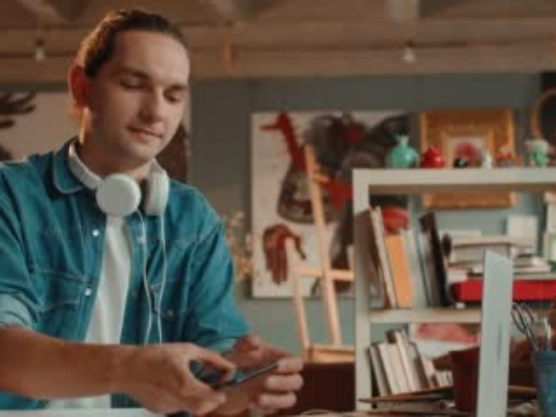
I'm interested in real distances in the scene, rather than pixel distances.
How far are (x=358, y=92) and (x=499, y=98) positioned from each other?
97cm

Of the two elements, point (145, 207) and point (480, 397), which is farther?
point (145, 207)

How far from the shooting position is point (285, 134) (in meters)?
8.64

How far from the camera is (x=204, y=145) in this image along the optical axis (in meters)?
8.68

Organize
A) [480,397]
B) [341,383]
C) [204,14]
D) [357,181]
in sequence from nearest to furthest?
[480,397] < [357,181] < [341,383] < [204,14]

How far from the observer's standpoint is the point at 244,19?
817cm

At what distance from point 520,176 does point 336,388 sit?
1356mm

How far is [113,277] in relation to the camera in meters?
1.89

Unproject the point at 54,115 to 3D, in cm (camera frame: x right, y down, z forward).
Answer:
(-158, -66, 874)

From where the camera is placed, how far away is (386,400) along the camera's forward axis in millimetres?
1908

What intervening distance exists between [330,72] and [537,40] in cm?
140

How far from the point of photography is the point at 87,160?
190cm

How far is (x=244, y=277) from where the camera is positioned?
8.58 metres

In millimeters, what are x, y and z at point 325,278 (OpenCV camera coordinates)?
(291, 430, 7579)

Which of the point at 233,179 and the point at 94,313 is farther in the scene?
the point at 233,179

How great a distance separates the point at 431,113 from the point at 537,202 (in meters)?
0.94

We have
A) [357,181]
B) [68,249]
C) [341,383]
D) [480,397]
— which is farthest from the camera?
[341,383]

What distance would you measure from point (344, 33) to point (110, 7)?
1.58 metres

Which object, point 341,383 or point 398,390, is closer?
point 398,390

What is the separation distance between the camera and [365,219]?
3.96 meters

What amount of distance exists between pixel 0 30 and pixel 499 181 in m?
5.08

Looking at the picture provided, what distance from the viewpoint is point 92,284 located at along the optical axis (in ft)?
6.12

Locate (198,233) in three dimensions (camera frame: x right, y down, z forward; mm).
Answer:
(-126, 40, 1975)
